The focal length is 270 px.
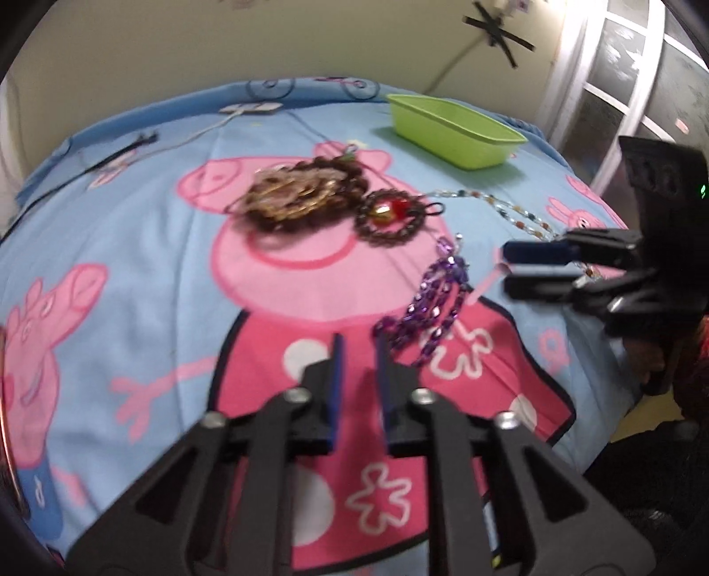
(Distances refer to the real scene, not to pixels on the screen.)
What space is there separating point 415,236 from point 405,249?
0.02 meters

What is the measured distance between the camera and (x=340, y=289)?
158 millimetres

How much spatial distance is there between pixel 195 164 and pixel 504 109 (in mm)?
694

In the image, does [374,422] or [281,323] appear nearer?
[374,422]

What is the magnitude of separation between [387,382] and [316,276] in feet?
0.30

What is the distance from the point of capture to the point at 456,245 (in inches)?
7.78

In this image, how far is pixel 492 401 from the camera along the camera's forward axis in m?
0.12

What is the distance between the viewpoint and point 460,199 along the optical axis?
0.24 m

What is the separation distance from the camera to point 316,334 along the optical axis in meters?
0.14

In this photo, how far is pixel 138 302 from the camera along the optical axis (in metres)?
0.13

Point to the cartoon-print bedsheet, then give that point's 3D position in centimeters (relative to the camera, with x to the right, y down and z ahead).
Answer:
(133,248), at (-16.6, -2.4, 15.0)

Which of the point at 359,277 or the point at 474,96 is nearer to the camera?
the point at 359,277

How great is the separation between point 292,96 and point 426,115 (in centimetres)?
24.7

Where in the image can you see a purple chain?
[430, 310]

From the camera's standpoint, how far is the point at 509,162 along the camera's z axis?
35.8 centimetres

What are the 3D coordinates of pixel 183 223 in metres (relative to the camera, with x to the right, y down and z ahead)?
(-0.132, -0.043, 0.173)

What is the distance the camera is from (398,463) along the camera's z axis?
10.3 cm

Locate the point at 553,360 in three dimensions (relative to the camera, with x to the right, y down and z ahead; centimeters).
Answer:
(13.0, 5.3, 14.3)

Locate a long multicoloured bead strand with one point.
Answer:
(510,213)

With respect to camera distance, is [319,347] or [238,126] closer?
[319,347]
